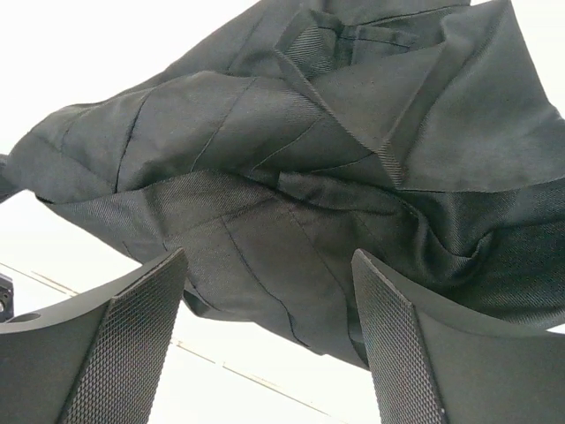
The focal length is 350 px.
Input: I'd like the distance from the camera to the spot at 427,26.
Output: 0.205 meters
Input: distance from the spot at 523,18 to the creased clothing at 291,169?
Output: 0.174 meters
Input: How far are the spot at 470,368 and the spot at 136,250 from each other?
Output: 0.202 meters
